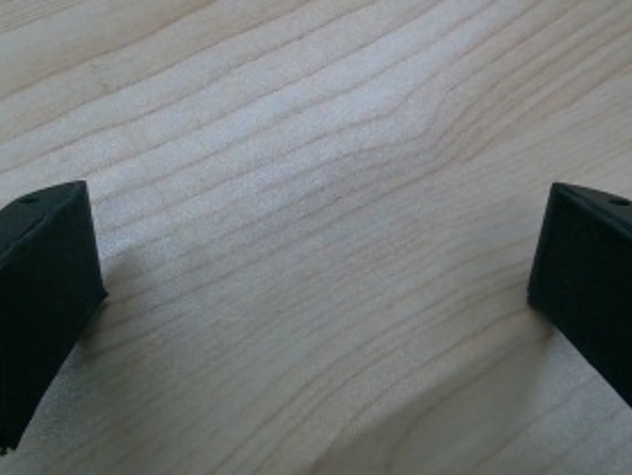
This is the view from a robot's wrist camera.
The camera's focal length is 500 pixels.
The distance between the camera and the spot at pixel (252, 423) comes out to 0.094 m.
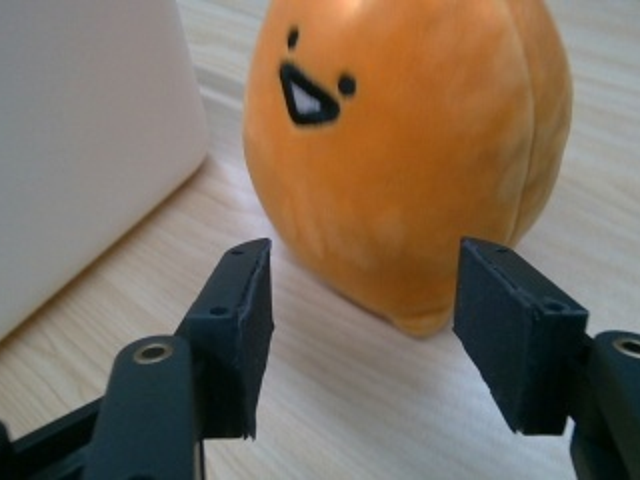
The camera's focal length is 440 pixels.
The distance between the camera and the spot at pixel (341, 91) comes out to 0.118 m.
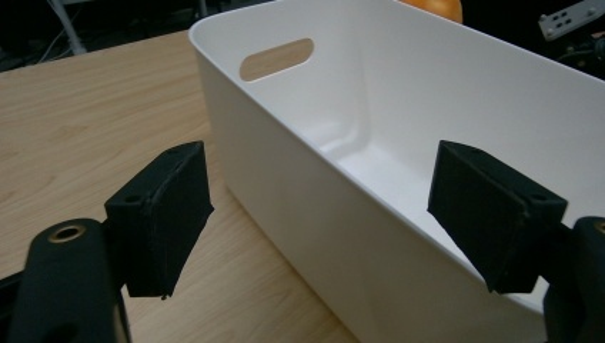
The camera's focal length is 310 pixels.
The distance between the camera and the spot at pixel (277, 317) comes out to 0.228 m.
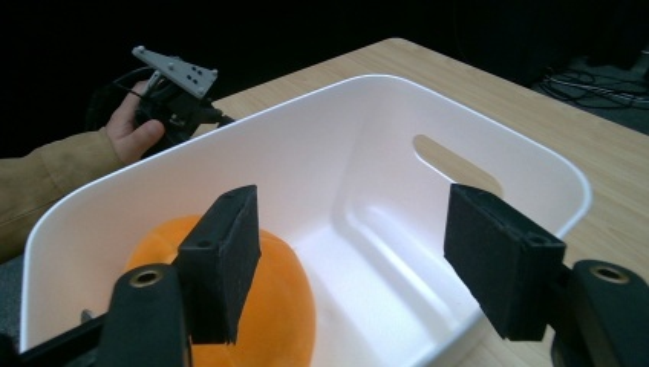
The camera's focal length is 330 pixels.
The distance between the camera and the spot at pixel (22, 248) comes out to 0.325 m.
